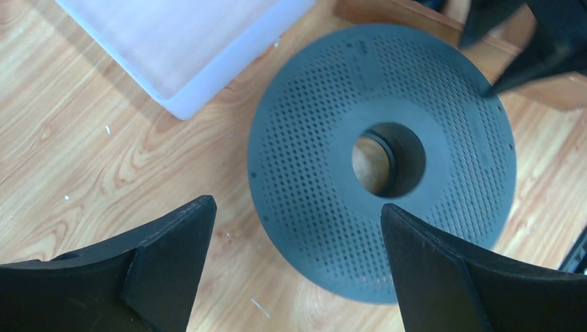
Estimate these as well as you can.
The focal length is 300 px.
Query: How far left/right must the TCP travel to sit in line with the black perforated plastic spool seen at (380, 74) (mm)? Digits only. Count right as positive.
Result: 57
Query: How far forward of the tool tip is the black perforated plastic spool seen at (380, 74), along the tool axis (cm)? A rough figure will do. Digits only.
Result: 11
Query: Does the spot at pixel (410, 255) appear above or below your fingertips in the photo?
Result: below
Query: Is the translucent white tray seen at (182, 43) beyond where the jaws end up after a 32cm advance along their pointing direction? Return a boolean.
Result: false
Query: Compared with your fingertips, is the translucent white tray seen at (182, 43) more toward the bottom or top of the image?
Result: top
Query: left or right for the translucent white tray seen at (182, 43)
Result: left
